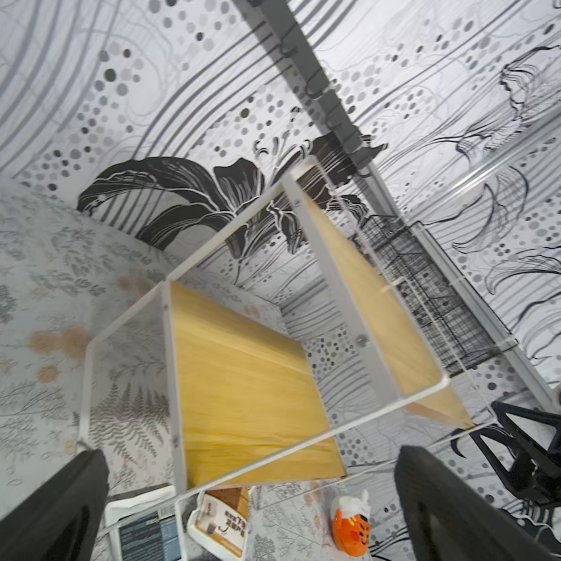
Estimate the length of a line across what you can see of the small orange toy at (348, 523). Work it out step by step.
True size ≈ 6.9 cm
Edge pixels: (332, 524), (368, 523)
Apparent size = √((368 − 332)² + (524 − 523)²) = 36 px
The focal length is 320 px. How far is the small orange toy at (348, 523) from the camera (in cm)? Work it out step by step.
Depth = focal length × true size / apparent size = 320 × 6.9 / 36 = 61.3 cm
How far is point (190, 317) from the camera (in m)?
0.353
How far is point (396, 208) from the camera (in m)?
0.785
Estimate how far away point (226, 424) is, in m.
0.310
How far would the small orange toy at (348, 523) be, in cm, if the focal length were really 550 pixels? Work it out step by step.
Depth = focal length × true size / apparent size = 550 × 6.9 / 36 = 105.4 cm
